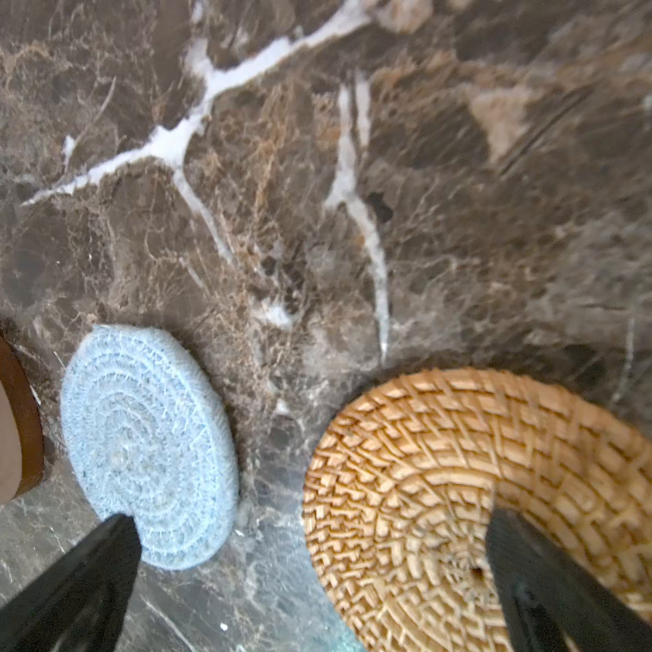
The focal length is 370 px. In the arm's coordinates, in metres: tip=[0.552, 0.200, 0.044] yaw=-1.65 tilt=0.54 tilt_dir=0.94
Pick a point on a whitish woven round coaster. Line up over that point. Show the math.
Whitish woven round coaster: pixel (442, 440)
Where the gripper would land: (348, 483)
Gap right in the picture ≈ 0.027 m
Gap up in the picture ≈ 0.021 m
Picture right, in the arm's axes = (cos(yaw), sin(yaw)) = (cos(-1.65), sin(-1.65)) = (-0.079, -0.997)
Picture up, in the arm's axes = (-sin(yaw), cos(yaw)) = (0.997, -0.079)
Move = gap right × picture right + gap up × picture up = 0.027 × (-0.079, -0.997) + 0.021 × (0.997, -0.079) = (0.019, -0.029) m
Target = tip + move = (0.552, 0.200) + (0.019, -0.029) = (0.571, 0.171) m
Distance to move = √(0.019² + (-0.029)²) = 0.035 m
Lined up before the move (within 0.02 m)? 0.035 ≥ 0.02, so no
